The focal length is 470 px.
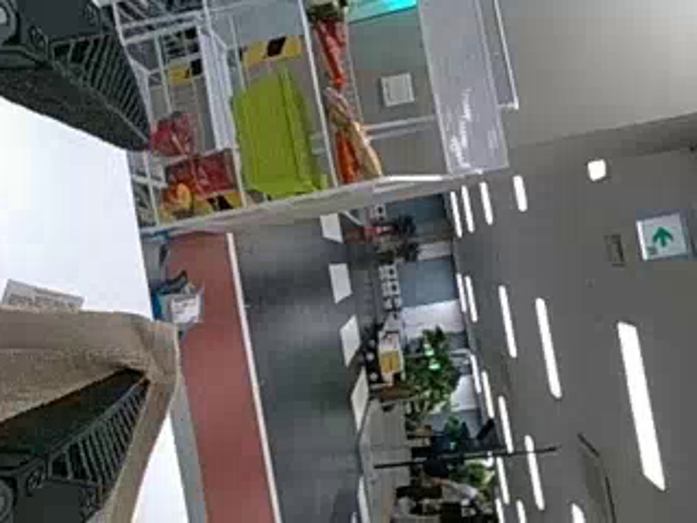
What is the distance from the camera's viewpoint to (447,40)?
4.967ft

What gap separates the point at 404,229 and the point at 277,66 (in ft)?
26.77

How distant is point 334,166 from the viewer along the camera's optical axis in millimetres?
1350

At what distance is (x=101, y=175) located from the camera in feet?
1.47

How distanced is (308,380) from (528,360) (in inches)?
175.57

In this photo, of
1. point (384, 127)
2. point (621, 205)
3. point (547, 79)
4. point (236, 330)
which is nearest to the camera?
point (384, 127)

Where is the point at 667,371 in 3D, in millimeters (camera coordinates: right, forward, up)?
(2181, 3286, -753)

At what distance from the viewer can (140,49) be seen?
199.4cm

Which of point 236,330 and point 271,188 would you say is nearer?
point 271,188

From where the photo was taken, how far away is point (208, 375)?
93.97 inches

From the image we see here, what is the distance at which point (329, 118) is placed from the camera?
136.5 cm

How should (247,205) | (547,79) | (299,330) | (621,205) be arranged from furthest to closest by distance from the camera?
(299,330)
(621,205)
(547,79)
(247,205)

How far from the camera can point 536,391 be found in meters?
7.17

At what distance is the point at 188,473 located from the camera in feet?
6.56

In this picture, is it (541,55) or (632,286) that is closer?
(541,55)

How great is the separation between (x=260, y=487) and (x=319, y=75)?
7.913ft

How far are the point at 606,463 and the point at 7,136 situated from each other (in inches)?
220.96

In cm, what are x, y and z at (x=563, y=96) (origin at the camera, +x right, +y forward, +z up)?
(85.2, 189.6, 65.6)

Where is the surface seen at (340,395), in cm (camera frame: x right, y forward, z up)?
(-9.9, 569.7, -161.5)

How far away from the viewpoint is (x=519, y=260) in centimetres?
692.0

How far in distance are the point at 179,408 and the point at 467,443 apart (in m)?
5.27

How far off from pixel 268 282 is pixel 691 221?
2.79 m

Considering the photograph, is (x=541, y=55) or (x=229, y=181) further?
(x=541, y=55)
